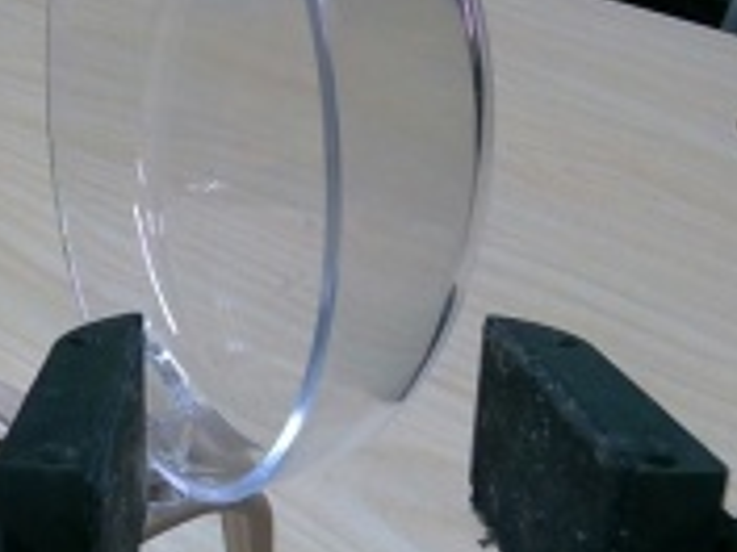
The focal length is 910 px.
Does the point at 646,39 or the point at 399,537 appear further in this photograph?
the point at 646,39

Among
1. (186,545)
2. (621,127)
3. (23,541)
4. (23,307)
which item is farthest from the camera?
(621,127)

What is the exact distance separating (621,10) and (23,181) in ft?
1.08

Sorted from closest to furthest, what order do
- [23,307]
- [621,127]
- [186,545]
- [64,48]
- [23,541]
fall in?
1. [23,541]
2. [64,48]
3. [186,545]
4. [23,307]
5. [621,127]

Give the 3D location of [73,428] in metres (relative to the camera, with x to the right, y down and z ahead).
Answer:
(-0.025, 0.013, 0.074)

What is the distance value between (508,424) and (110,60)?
0.254 ft

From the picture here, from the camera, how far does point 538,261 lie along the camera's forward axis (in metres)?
0.34

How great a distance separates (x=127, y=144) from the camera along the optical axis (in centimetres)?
13.5

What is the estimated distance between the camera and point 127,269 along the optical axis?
13.3 centimetres

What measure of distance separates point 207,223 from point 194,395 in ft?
0.09

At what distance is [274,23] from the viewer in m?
0.12

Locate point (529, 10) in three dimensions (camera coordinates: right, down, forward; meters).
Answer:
(0.081, -0.137, 0.498)

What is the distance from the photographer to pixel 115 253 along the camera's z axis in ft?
0.44

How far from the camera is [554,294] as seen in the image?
0.33m

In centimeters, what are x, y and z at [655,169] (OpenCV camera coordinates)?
(11.4, -4.3, 39.4)

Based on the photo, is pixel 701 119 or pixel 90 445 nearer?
pixel 90 445

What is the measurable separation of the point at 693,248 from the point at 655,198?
31 mm

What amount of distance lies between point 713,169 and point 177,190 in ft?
1.02

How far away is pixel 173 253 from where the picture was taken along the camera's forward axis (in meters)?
0.14

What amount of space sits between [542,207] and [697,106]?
119 millimetres

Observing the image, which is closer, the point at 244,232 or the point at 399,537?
the point at 244,232

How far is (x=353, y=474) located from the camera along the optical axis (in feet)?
0.84

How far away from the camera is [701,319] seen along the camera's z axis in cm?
32.5
